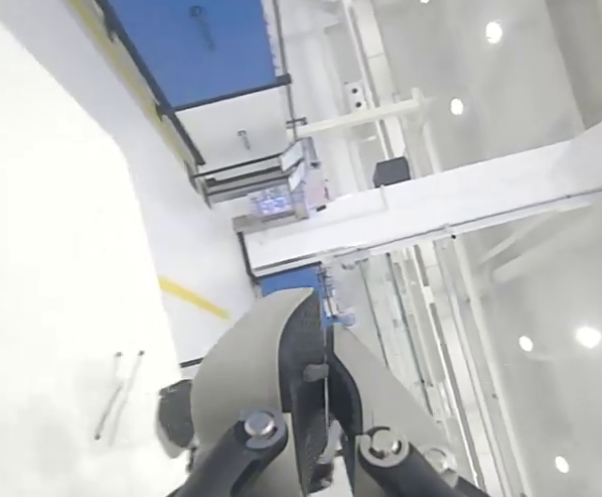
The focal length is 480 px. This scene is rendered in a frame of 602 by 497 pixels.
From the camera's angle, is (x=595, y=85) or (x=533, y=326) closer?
(x=595, y=85)

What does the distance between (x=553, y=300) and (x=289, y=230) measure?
7.321 feet

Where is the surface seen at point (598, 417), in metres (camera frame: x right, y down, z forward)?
(2.291, 1.287, 3.264)

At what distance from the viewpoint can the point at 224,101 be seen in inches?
120.62

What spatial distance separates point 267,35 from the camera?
8.522ft

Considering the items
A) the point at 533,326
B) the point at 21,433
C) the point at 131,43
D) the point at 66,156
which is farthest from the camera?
the point at 533,326

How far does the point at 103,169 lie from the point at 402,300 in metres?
4.735

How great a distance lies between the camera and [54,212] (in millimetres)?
498

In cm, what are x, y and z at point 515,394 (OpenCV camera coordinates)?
(211.2, 142.3, 424.4)

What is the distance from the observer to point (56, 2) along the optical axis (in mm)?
1858

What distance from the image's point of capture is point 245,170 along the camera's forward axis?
12.667 feet

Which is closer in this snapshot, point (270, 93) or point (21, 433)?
point (21, 433)

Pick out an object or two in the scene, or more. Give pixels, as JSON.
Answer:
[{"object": "zip tie", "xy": [328, 384]}]

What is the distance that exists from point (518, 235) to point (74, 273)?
3959 millimetres

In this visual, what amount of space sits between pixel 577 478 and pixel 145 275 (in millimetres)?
4293

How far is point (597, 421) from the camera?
3267 millimetres

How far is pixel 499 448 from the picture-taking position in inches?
176.72

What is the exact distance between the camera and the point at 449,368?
4853 mm
